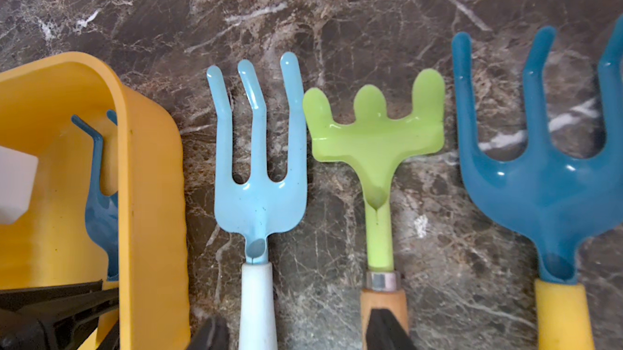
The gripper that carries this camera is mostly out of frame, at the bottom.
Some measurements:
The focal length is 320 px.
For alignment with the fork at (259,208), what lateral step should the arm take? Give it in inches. I'd say 0.7 in to the left.
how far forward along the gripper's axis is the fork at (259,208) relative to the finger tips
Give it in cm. Looks like 9.7 cm.
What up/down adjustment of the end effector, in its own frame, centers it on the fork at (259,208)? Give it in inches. It's 1.0 in down in the gripper's frame.
